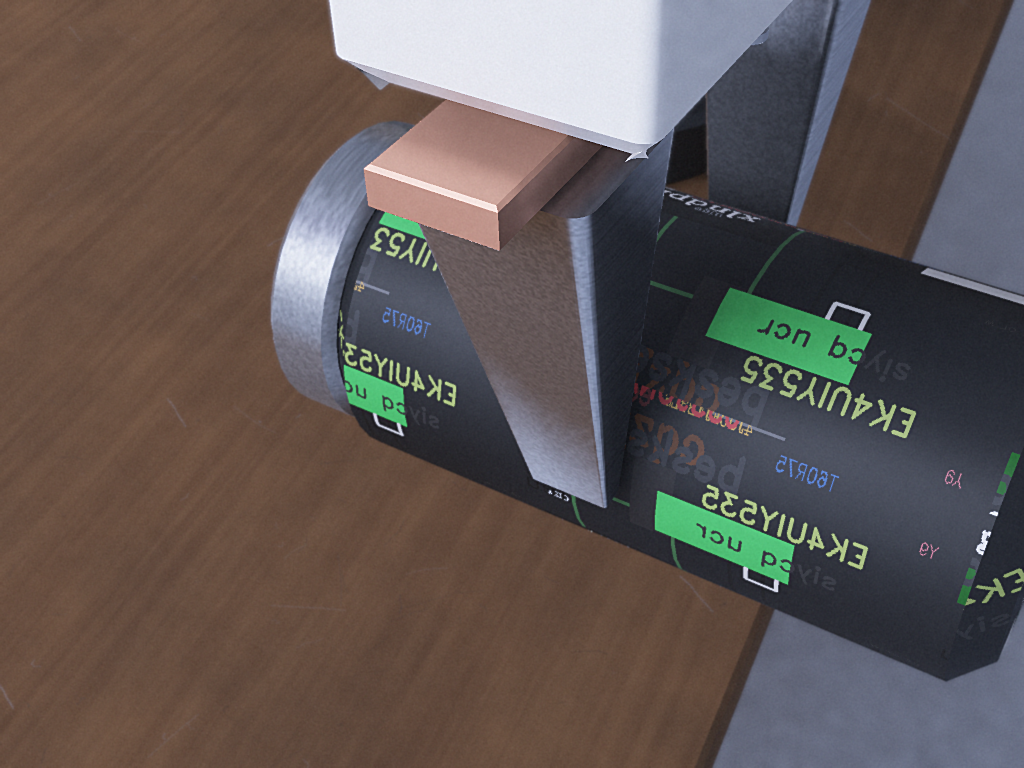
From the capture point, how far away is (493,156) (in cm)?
15.2

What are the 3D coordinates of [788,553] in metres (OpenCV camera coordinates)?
(0.042, 0.026, 0.207)

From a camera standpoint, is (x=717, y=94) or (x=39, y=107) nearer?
(x=717, y=94)

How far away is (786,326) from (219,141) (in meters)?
0.482

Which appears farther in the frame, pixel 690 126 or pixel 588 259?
pixel 690 126

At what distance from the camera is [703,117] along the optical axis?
0.589 metres

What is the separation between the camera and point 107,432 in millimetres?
510

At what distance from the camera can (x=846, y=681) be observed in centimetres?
122.4

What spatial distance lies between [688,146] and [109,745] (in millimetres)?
342

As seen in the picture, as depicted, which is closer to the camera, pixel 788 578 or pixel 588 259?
pixel 588 259

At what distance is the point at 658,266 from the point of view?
21.7 cm

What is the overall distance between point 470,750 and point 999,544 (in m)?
0.253

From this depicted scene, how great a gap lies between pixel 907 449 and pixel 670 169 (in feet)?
1.368

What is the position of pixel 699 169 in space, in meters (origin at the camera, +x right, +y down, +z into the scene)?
(0.083, -0.095, 0.605)

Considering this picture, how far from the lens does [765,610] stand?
45.0cm

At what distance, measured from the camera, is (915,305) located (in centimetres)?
20.6

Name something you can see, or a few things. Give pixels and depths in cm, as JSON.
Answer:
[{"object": "jar", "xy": [747, 417], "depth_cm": 20.5}]

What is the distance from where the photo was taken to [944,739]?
3.876ft
